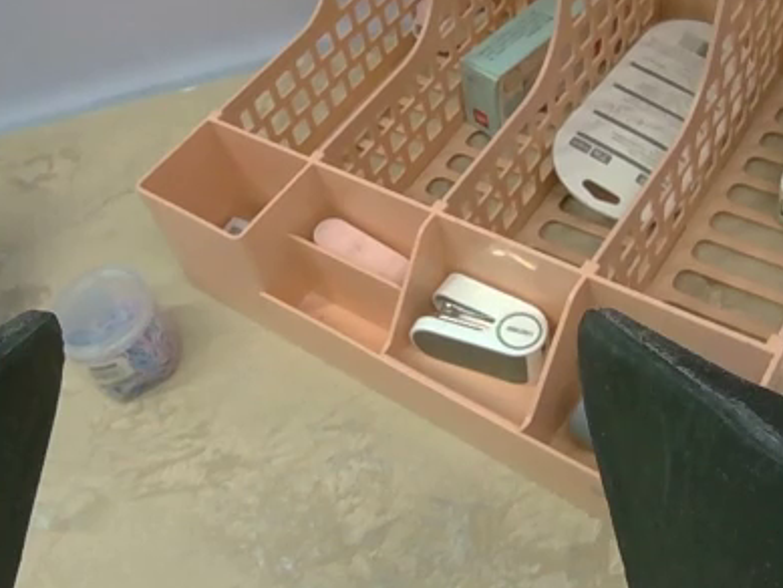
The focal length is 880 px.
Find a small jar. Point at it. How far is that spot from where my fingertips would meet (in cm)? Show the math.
Where the fingertips would meet: pixel (318, 327), depth ≈ 15.0 cm
Small jar: pixel (119, 335), depth ≈ 47.0 cm
Ahead = object depth - fingertip depth = 47.0 - 15.0 = 32.0 cm
Right of the fingertips ≈ -11.0 cm
Down from the fingertips ≈ 3.7 cm
Total distance = sqrt(ahead^2 + right^2 + down^2) = sqrt(32.0^2 + (-11.0)^2 + 3.7^2) = 34.0 cm
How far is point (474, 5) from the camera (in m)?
0.54
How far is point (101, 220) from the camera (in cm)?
61.1
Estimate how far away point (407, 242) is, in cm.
45.7
